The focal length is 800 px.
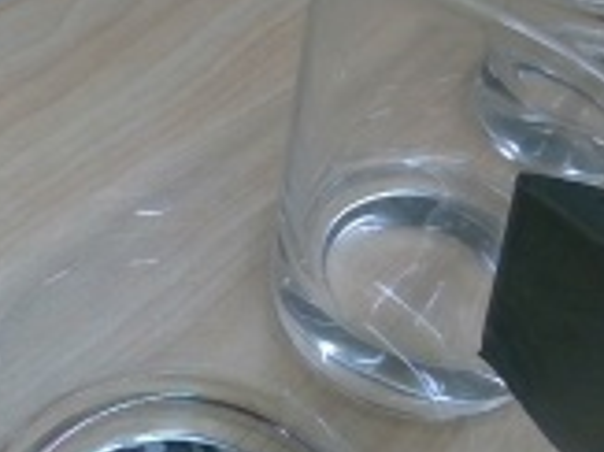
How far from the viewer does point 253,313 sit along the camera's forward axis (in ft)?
0.53

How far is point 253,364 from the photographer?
5.96 inches

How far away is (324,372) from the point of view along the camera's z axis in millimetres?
151

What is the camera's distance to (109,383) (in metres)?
0.14

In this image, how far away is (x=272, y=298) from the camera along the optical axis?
16.6 centimetres
